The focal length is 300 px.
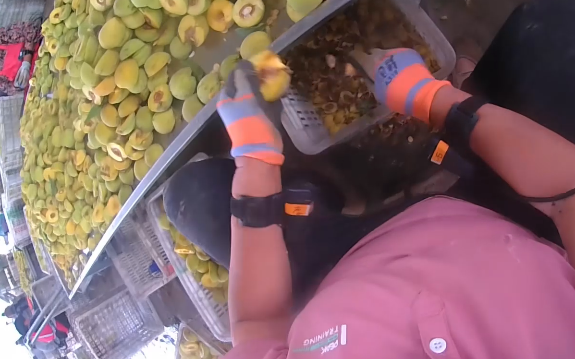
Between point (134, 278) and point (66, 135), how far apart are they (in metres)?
0.691

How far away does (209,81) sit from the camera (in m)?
0.484

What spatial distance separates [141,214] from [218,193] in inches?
29.21

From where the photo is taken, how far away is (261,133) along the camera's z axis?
0.318 meters

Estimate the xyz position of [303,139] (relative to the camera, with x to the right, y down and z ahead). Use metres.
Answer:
(0.032, -0.081, 0.600)

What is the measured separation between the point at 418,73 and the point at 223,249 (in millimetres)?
370

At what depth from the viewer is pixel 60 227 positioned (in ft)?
3.232

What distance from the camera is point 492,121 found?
26.7cm

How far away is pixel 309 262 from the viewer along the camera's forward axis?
69.5cm

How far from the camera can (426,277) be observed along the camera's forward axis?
201 millimetres

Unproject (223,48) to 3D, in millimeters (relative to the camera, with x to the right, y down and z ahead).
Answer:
(-125, -245, 508)

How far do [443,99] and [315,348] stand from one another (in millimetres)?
306

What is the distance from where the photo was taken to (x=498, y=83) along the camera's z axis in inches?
10.92

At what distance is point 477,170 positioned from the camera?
0.298 meters

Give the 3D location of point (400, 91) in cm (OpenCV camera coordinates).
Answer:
(14.5, -11.8, 35.5)

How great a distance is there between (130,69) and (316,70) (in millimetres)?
431

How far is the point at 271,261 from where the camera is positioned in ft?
1.190

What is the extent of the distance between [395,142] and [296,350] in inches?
26.67
